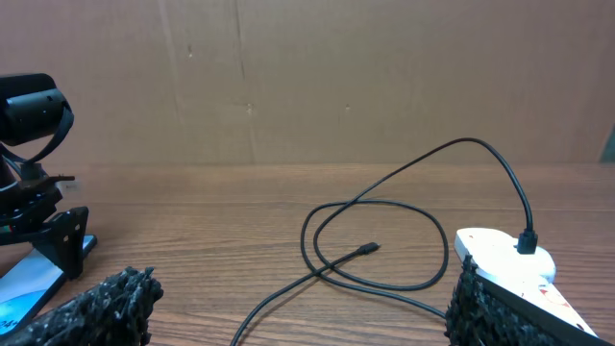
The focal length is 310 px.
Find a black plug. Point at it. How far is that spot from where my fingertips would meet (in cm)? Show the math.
Where the fingertips would meet: at (304, 286), depth ≈ 9.5 cm
Black plug: at (528, 236), depth ≈ 28.0 cm
Ahead = object depth - fingertip depth = 28.0 - 9.5 = 18.5 cm
Right of the fingertips ≈ 20.3 cm
Down from the fingertips ≈ 2.4 cm
Distance = √(ahead² + right² + down²) = √(18.5² + 20.3² + 2.4²) = 27.6 cm
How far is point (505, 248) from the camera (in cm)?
29.8
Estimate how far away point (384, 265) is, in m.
0.360
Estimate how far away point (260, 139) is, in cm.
63.5
